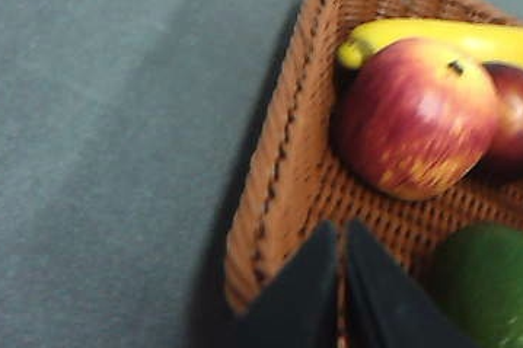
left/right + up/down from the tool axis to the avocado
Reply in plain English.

The planar move that aligns the end effector with the avocado is 59 millimeters to the right and 85 millimeters down.

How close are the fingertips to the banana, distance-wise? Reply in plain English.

The separation between the fingertips and the banana measures 277 millimeters.

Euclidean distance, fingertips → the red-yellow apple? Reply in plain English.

The straight-line distance between the gripper tips and the red-yellow apple is 162 millimeters.

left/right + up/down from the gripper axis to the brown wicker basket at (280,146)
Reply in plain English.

The in-plane displacement from the gripper axis to the brown wicker basket at (280,146) amounts to 22 millimeters to the left and 31 millimeters down.

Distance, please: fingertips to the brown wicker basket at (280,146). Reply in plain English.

Right now, the brown wicker basket is 109 millimeters from the gripper tips.

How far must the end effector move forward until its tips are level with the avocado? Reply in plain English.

Depth-wise, along the approach, the avocado lies in front of the fingers by 83 millimeters.

